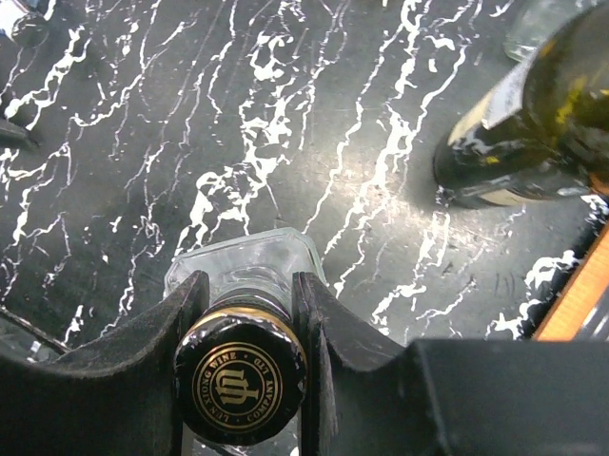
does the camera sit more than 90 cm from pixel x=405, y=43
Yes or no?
no
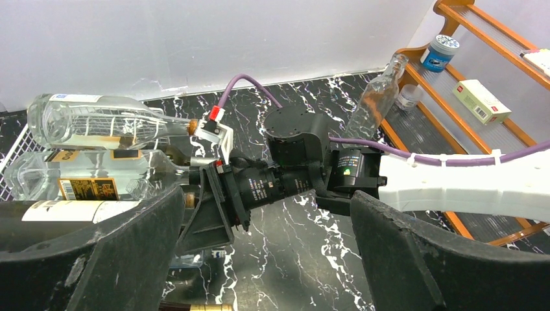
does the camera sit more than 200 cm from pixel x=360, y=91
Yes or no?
no
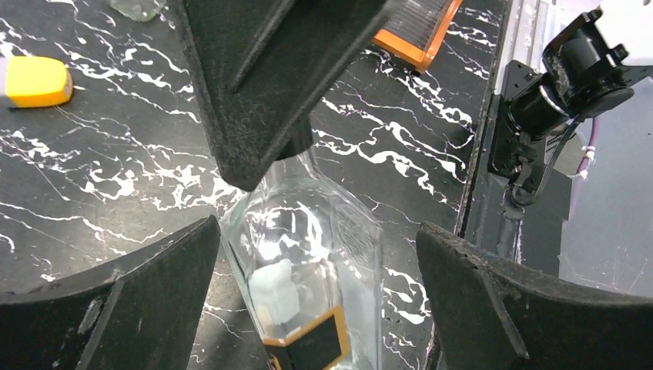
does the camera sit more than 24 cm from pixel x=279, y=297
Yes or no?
no
